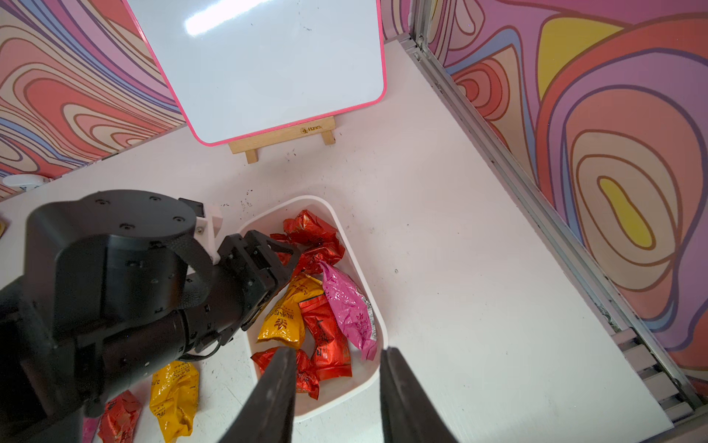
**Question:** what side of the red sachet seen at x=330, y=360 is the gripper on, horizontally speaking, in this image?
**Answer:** right

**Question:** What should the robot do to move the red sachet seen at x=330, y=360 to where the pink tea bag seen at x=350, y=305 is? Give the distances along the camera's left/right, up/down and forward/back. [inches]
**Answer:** right 1.0 / up 2.6 / forward 0.1

